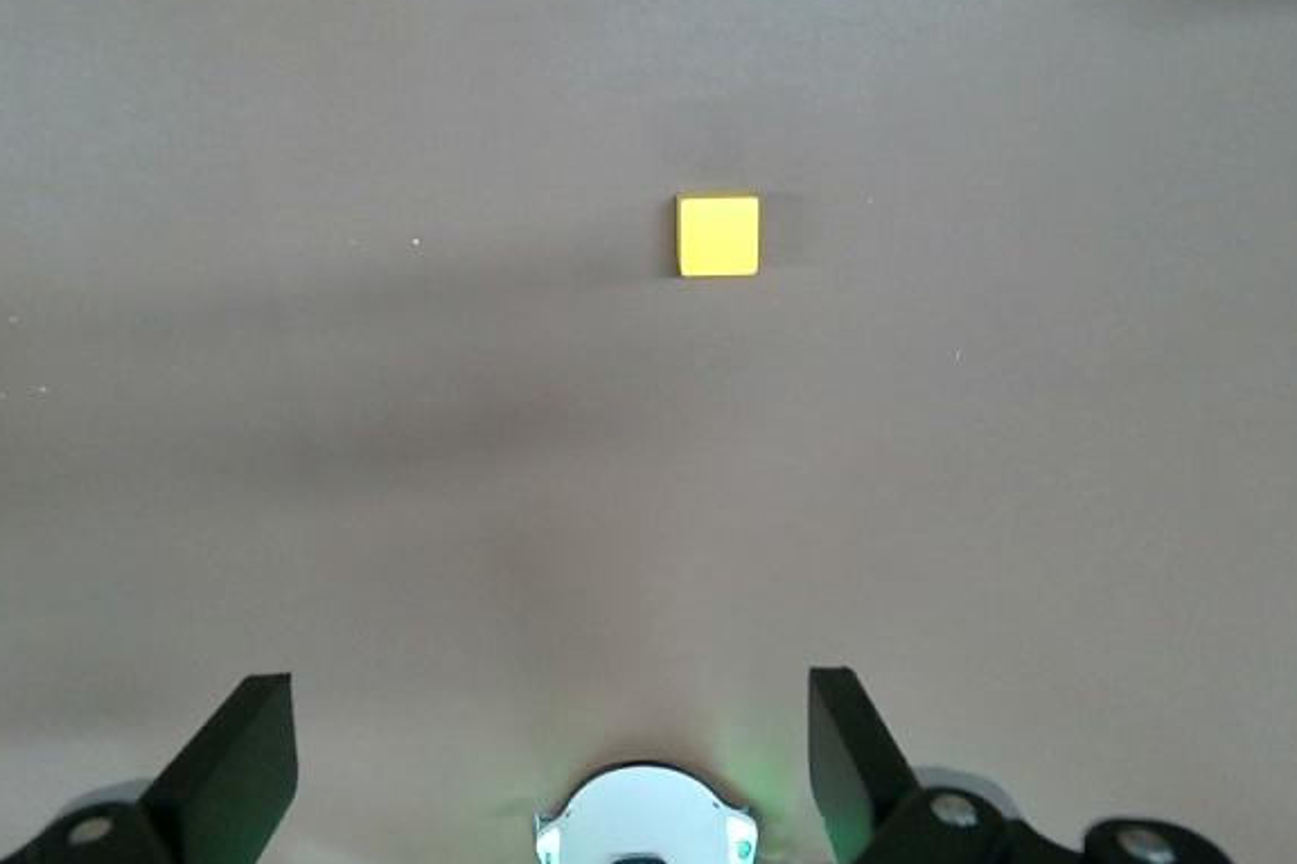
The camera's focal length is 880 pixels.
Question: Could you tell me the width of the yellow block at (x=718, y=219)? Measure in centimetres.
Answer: 5.0

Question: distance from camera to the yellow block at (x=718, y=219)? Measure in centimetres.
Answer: 55.7

